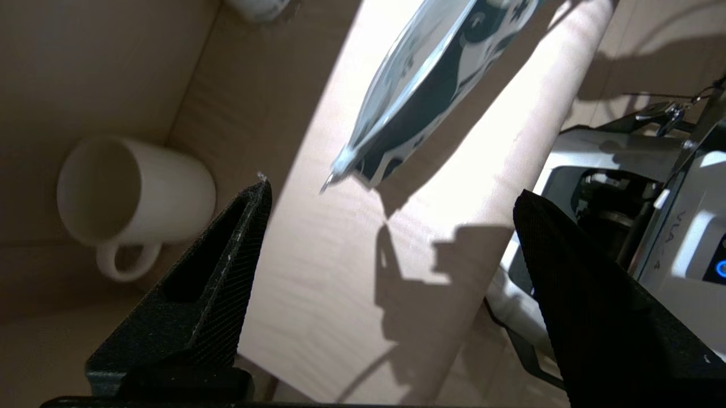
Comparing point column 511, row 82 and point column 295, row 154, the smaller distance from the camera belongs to point column 511, row 82.
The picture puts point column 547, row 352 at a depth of thirty inches.
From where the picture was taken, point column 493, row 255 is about twelve inches away.
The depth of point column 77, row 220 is twelve inches.
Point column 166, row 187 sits twelve inches from the camera.
